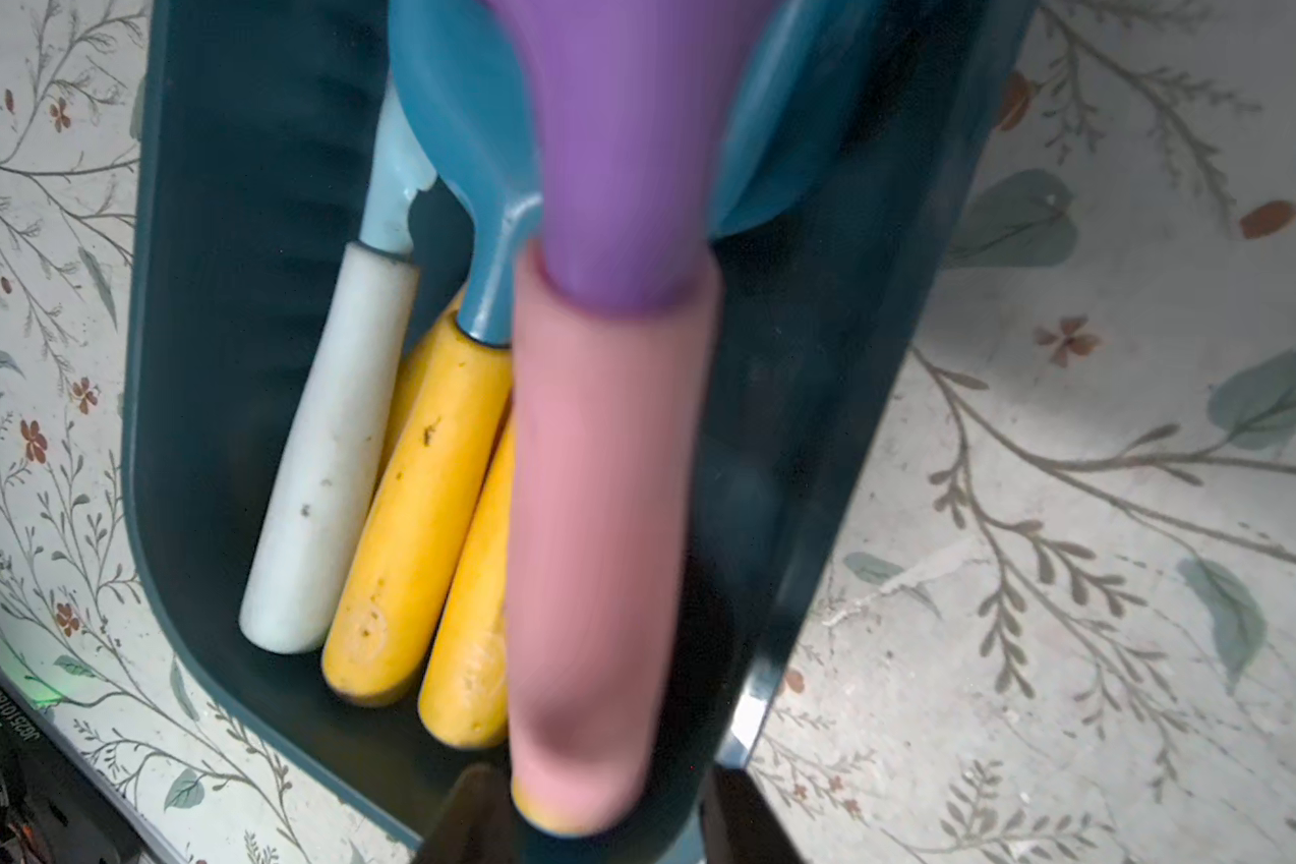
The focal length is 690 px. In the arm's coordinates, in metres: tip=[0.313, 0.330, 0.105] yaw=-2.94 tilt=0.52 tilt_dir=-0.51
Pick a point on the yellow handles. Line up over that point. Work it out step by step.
Yellow handles: at (421, 494)
Where the gripper would land: (764, 576)
Offset right in the image ≈ -0.072 m
Offset up in the image ≈ 0.024 m
Image right, in the arm's axes = (cos(yaw), sin(yaw)) = (cos(-2.94), sin(-2.94)) = (-0.980, -0.200)
Image up, in the arm's axes = (-sin(yaw), cos(yaw)) = (0.200, -0.980)
Move = offset right · image right + offset up · image up = -0.072 · (-0.980, -0.200) + 0.024 · (0.200, -0.980) = (0.075, -0.009) m
Goal = tip + move = (0.313, 0.330) + (0.075, -0.009) = (0.388, 0.321) m
Length of the move = √(0.075² + (-0.009)²) = 0.076 m
Lined up to begin with (within 0.02 m)? 0.076 ≥ 0.02, so no
